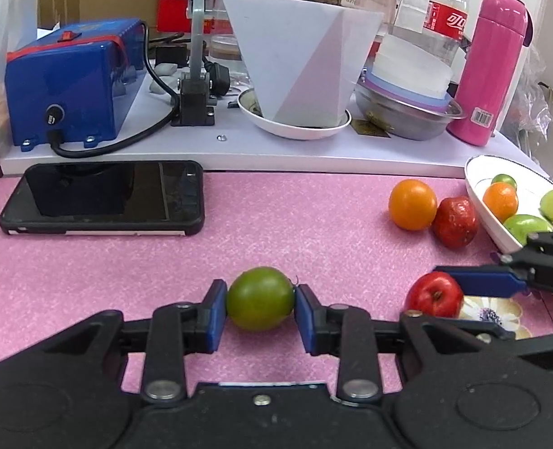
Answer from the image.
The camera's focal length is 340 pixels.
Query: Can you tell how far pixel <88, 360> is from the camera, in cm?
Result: 6.3 centimetres
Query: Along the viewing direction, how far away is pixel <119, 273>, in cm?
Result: 17.2 centimetres
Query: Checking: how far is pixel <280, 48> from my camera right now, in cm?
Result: 22.0 centimetres
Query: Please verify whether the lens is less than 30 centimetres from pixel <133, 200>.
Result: yes
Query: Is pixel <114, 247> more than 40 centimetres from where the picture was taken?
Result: no
